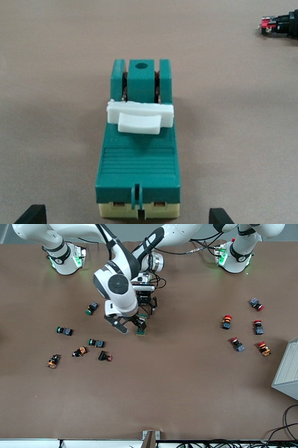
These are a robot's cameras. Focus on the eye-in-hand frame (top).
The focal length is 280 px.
Tell me how long the white handle located at (140, 118) is, end to end.
(A) 35.1 cm (B) 7.8 cm (C) 16.5 cm (D) 3.7 cm
Answer:
D
At what distance from the camera does the white handle located at (140, 118) appear?
(A) 15.3 cm (B) 8.3 cm (C) 4.5 cm
Answer:
A
